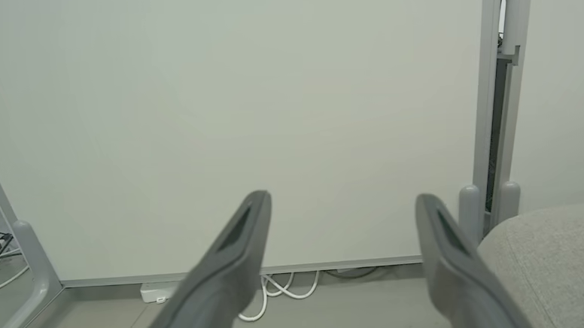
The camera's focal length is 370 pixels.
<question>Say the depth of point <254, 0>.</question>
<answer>Point <254, 0> sits about 622 millimeters away.</answer>
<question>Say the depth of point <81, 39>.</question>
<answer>Point <81, 39> sits about 689 millimeters away.</answer>
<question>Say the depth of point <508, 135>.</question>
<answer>Point <508, 135> sits about 639 millimeters away.</answer>
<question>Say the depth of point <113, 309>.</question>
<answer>Point <113, 309> sits about 903 millimeters away.</answer>
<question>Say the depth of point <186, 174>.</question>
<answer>Point <186, 174> sits about 763 millimeters away.</answer>
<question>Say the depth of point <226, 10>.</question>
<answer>Point <226, 10> sits about 635 millimeters away.</answer>
